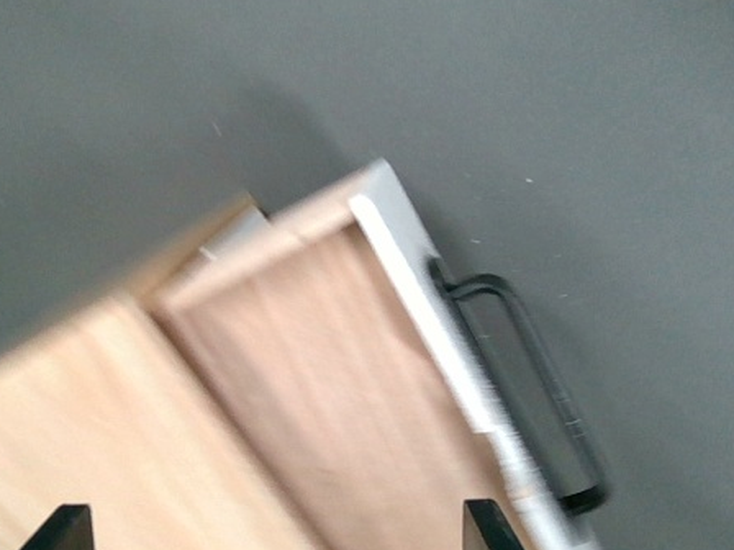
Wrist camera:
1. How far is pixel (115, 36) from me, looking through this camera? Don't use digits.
nineteen inches
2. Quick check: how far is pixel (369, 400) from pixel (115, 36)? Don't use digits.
thirteen inches
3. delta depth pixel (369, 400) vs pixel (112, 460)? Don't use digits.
two inches
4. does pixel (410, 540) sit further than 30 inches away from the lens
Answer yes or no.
no
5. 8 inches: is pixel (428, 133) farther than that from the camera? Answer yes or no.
yes
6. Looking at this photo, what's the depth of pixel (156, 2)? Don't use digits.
eighteen inches
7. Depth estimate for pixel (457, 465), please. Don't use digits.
seventeen inches
